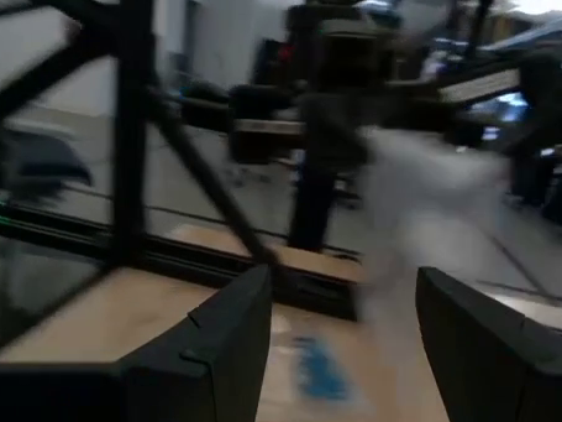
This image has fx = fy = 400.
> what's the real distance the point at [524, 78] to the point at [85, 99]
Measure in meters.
About 4.560 m apart.
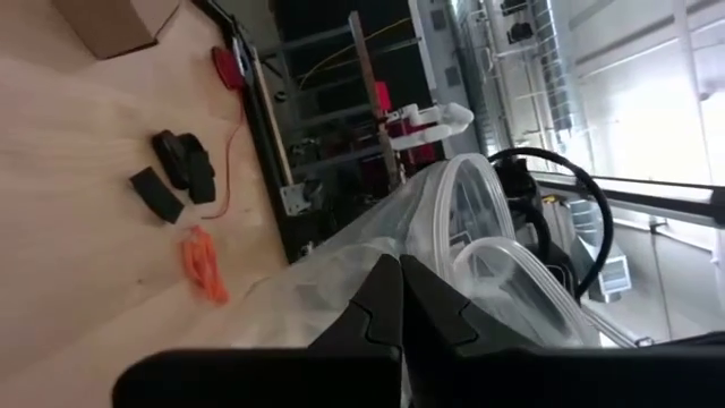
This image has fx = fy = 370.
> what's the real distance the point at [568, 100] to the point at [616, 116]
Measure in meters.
About 0.542 m apart.
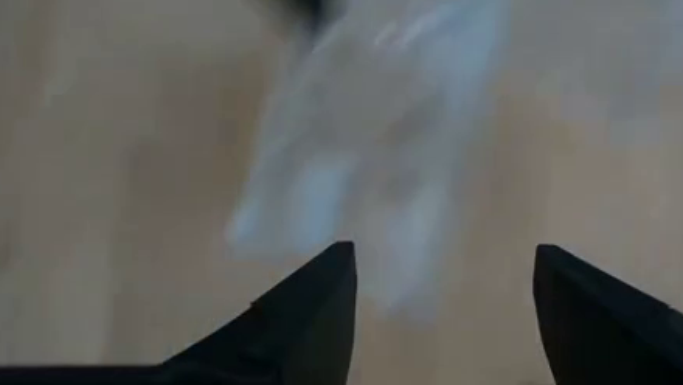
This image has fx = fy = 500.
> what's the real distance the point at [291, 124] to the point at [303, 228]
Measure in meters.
About 0.054 m apart.
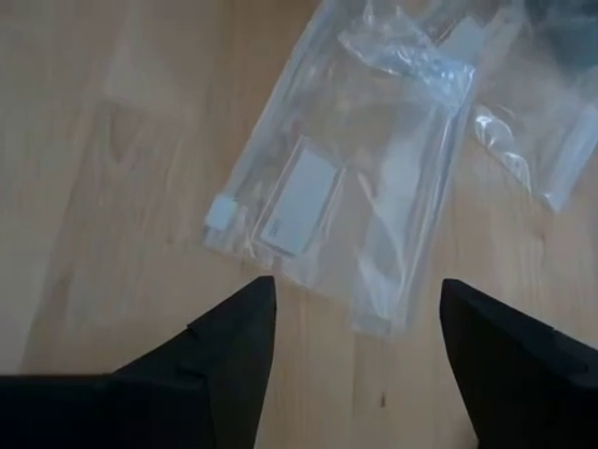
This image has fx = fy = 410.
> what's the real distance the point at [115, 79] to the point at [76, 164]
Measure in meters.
About 0.044 m apart.
